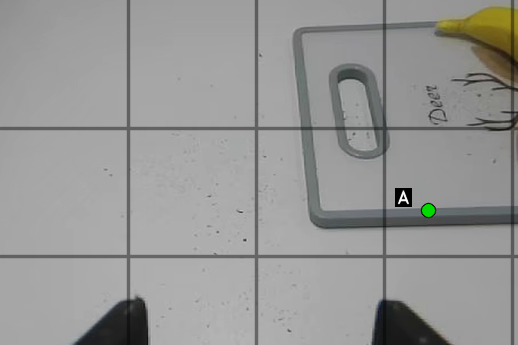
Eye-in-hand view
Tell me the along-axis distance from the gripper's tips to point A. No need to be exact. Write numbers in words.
Twenty-seven centimetres
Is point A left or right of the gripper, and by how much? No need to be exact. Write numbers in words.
Right: twelve centimetres
